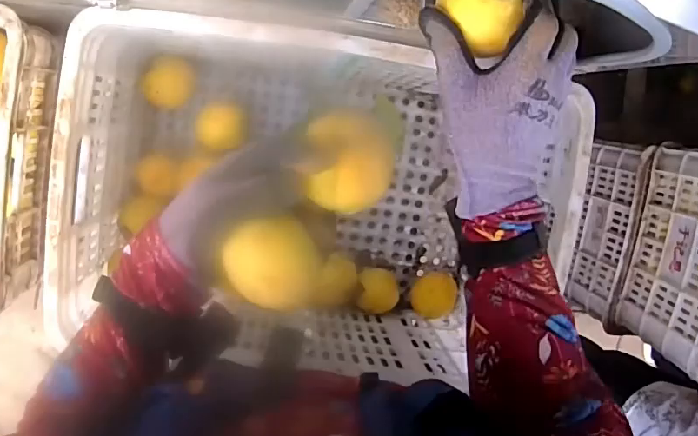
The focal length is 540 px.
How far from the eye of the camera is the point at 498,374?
0.358 m

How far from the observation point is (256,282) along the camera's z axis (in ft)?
1.124

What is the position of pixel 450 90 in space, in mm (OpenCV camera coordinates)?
(70, -85, 352)

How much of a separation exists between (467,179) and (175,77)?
48.5 centimetres

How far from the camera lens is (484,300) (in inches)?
14.46

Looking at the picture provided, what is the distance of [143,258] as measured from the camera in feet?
1.157

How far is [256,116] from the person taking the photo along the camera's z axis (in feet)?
2.404

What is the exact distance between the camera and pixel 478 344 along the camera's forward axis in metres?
0.378

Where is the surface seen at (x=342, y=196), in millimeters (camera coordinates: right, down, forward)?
(-4, -14, 344)

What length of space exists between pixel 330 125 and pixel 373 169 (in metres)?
0.040

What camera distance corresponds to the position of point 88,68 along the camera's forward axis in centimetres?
47.4

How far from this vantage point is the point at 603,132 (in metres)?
1.167

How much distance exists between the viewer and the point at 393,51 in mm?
476

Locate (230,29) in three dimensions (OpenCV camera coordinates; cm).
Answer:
(-10.8, -17.6, 46.6)
